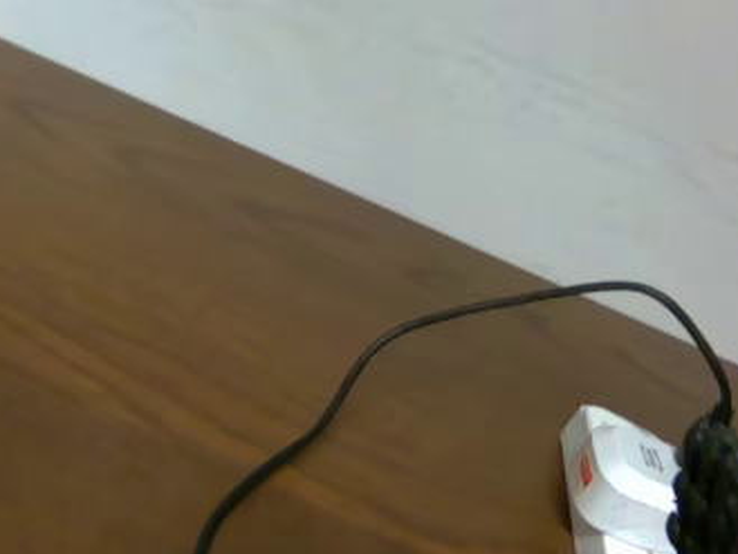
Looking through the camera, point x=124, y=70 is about 60.9 cm away.
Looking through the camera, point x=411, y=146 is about 60.1 cm away.
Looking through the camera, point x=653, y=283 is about 62.3 cm away.
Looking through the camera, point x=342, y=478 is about 34.5 cm away.
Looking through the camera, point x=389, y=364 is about 43.8 cm away.
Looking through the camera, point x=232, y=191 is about 54.3 cm away.
